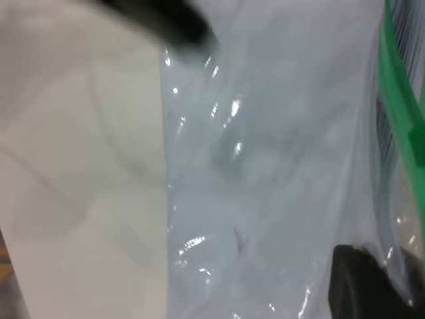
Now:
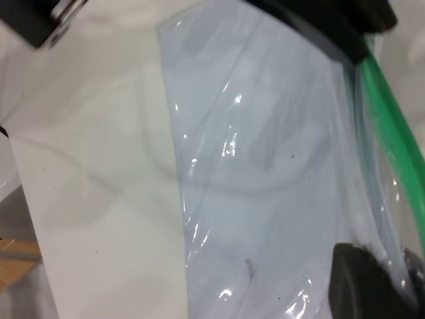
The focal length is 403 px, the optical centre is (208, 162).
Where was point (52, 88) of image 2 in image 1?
[20, 87]
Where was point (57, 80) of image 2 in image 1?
[25, 78]
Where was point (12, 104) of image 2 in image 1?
out of view
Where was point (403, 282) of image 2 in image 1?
on the gripper
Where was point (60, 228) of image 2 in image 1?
[36, 240]
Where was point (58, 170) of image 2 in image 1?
[31, 177]
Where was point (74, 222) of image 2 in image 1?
[51, 233]
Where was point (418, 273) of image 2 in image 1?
on the gripper
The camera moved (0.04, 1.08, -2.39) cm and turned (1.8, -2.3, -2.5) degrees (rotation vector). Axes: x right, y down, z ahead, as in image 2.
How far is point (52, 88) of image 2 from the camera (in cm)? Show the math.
In image 1: (20, 87)
Lens distortion: small
With the camera's turn undone = (20, 87) rotated by (-1.8, 2.3, 2.5) degrees = (43, 94)
Parallax in x = 43 − 52 = -9 px, too small to triangulate
Depth ≈ 44.0 cm
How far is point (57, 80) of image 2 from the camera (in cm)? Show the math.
In image 1: (25, 78)
Lens distortion: small
With the camera's turn undone = (25, 78) rotated by (-1.8, 2.3, 2.5) degrees = (49, 85)
Parallax in x = 49 − 57 = -8 px, too small to triangulate
Depth ≈ 43.9 cm
